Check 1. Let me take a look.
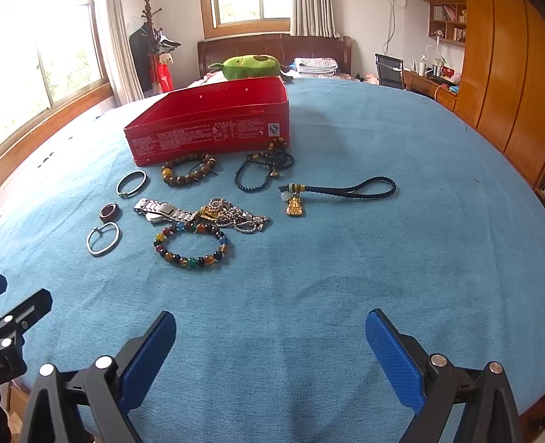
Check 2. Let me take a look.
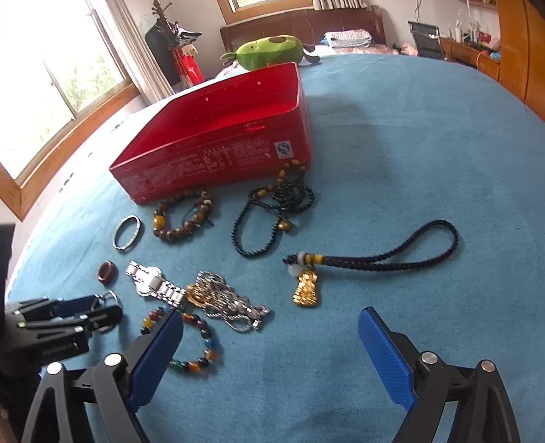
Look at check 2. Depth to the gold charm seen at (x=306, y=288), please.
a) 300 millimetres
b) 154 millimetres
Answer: b
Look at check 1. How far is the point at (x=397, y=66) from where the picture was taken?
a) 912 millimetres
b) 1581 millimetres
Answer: b
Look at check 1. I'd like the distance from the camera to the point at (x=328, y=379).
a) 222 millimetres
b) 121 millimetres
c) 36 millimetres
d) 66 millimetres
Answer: b
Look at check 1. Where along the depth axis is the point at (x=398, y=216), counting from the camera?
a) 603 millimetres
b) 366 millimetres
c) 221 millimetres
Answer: c
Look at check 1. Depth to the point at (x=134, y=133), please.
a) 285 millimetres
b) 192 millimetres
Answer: a
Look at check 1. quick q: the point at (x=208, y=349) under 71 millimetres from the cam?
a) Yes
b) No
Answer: b
